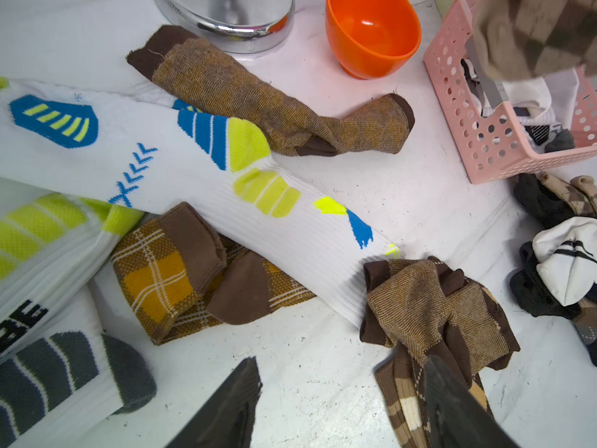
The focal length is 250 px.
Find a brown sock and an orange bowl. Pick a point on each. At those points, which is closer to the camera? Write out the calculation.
Brown sock: at (179, 59), depth ≈ 20.4 cm
Orange bowl: at (373, 30), depth ≈ 31.0 cm
Compare the depths: 20.4 < 31.0
Answer: brown sock
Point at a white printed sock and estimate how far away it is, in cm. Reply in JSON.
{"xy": [105, 146], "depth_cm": 18.2}
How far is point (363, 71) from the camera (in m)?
0.28
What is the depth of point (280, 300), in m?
0.19
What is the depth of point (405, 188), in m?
0.29
